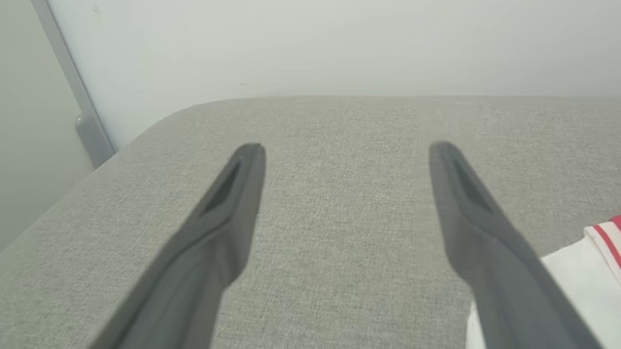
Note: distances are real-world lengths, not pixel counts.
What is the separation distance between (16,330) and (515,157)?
36.7 centimetres

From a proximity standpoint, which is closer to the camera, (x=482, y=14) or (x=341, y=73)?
(x=482, y=14)

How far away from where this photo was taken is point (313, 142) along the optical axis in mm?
393

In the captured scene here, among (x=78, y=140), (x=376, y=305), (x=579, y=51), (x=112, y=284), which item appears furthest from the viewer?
(x=78, y=140)

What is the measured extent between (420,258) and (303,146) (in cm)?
17.3

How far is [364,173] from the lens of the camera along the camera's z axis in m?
0.338

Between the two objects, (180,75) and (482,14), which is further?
(180,75)

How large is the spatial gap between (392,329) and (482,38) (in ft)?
1.582

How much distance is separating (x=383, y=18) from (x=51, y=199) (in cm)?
69.1

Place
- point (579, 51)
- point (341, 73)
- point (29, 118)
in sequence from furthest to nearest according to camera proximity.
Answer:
point (29, 118), point (341, 73), point (579, 51)

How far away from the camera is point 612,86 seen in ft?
1.777

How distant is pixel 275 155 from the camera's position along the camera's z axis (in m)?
0.387

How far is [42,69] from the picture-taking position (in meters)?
0.771

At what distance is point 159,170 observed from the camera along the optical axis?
411 mm

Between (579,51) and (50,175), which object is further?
(50,175)

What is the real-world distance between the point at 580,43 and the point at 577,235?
1.357 feet

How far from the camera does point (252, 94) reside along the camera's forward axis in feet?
2.449

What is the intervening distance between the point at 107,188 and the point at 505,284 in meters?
0.409

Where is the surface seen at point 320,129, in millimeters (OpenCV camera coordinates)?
(10, -45, 417)

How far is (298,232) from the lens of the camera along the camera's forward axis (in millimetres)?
297

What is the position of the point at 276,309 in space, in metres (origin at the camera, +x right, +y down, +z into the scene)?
(-0.019, 0.077, 0.252)

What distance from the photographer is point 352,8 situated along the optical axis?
1.955ft

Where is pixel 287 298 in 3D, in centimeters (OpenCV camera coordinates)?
(-1.3, 7.2, 25.6)
